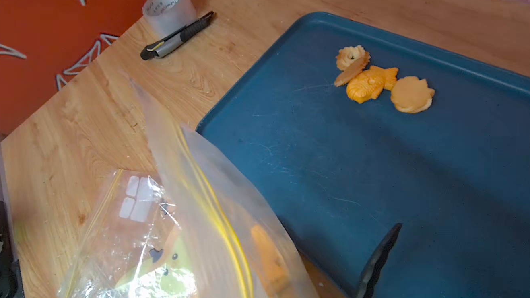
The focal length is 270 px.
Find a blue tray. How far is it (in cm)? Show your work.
Location: (504, 175)
Edges: (321, 269), (507, 71)
Span in the image = √((507 − 321)² + (269 − 71)²) = 272 px
Real span ≈ 27.4 cm
Depth = focal length × real span / span in the image = 270 × 27.4 / 272 = 27.2 cm
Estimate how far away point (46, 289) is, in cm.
37.6
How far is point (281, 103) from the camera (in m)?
0.371
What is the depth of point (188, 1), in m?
0.519
